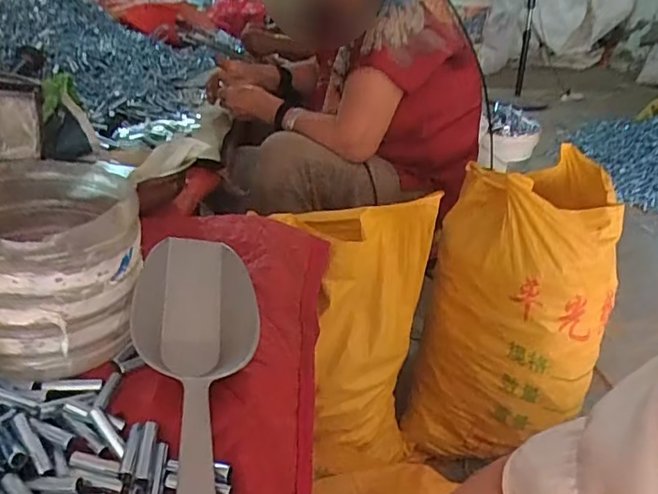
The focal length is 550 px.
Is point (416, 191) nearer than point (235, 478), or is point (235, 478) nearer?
point (235, 478)

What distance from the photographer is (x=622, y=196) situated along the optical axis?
2069 millimetres

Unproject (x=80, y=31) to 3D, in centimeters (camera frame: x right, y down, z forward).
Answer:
(-53.2, -46.1, 117.0)

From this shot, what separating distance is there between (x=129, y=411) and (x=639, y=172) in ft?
7.38

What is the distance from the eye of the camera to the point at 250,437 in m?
0.43

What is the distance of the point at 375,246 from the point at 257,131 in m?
0.42

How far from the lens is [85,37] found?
116.9cm

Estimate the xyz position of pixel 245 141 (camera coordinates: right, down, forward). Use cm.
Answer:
(-17.4, -22.0, 113.9)

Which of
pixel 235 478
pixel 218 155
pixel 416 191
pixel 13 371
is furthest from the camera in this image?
pixel 416 191

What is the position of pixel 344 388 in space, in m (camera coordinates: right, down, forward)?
(0.023, 0.212, 0.816)

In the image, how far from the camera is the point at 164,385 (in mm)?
432

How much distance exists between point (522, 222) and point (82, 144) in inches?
24.77

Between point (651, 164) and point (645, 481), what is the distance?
88.90 inches

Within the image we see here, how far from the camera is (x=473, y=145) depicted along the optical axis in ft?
3.94

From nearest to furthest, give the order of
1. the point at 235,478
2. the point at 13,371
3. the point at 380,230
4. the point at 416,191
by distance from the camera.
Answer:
the point at 235,478 → the point at 13,371 → the point at 380,230 → the point at 416,191

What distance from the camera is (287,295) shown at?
2.043 ft

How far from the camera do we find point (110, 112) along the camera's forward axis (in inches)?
38.88

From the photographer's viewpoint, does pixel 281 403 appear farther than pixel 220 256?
No

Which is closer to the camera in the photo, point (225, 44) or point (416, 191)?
point (416, 191)

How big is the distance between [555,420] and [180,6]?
4.143ft

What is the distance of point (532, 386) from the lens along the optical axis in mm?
876

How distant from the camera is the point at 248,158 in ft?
4.00

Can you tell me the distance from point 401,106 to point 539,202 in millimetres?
317
